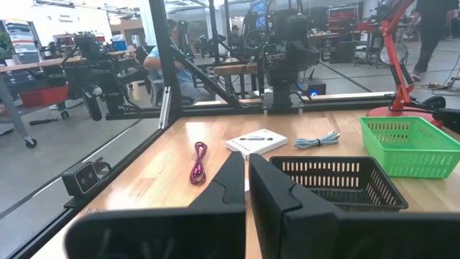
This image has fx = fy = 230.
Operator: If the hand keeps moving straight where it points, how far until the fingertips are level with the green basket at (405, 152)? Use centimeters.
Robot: Approximately 22.1 cm.
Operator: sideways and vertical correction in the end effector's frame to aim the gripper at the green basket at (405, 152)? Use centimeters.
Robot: Right by 25.4 cm and down by 10.0 cm.
